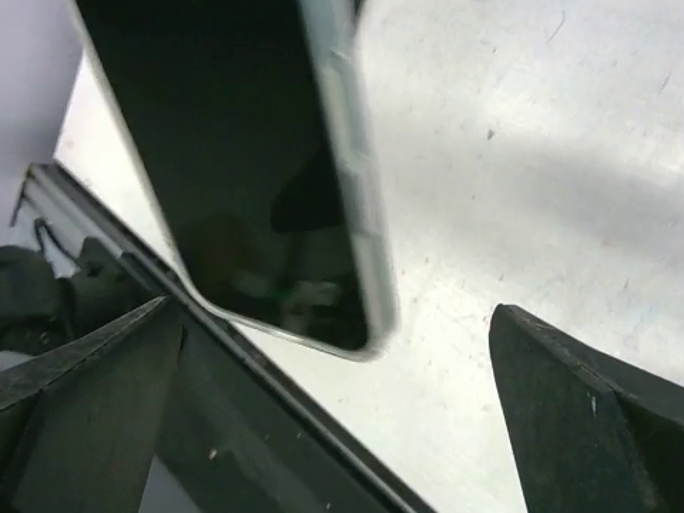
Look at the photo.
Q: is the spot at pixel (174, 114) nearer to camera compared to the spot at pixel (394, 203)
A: yes
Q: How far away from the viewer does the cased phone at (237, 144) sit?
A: Around 12.9 centimeters.
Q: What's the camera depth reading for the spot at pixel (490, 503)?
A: It's about 32.7 centimeters away.
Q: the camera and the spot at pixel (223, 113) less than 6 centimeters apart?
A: no
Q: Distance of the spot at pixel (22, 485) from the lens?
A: Somewhere near 7.7 centimeters.
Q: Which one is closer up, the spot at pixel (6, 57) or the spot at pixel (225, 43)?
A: The nearer one is the spot at pixel (225, 43).
